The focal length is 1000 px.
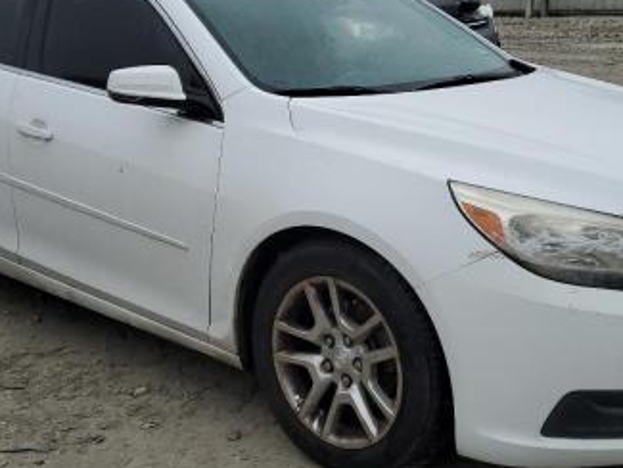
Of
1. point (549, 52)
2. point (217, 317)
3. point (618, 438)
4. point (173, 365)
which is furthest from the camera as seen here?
point (549, 52)

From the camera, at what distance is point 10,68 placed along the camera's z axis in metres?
3.93

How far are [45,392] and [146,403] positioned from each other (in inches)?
15.7

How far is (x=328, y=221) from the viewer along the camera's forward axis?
274 cm

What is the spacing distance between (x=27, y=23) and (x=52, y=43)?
0.21 meters

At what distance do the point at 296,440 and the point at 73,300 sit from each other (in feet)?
3.76

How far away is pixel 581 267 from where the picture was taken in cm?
246

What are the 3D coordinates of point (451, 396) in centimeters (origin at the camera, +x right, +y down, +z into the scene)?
(37, 43, 266)

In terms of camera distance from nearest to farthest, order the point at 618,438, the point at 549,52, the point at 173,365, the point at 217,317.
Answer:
the point at 618,438 < the point at 217,317 < the point at 173,365 < the point at 549,52

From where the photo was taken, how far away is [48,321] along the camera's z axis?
14.2 ft

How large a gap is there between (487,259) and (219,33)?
135 cm

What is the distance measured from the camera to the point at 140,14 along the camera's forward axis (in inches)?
139

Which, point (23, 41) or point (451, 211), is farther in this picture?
point (23, 41)

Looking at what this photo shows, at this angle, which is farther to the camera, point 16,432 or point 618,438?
point 16,432

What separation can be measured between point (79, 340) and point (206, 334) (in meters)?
1.08

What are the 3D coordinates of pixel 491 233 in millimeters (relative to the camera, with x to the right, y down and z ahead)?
(458, -2, 2508)

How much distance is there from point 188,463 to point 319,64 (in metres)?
1.36

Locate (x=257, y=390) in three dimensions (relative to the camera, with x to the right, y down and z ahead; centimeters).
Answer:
(-19, 55, 357)

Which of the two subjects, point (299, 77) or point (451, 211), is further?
point (299, 77)

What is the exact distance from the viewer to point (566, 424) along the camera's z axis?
2523 millimetres

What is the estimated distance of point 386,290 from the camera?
2647mm

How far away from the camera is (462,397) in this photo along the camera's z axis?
102 inches

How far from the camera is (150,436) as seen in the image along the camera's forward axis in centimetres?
331
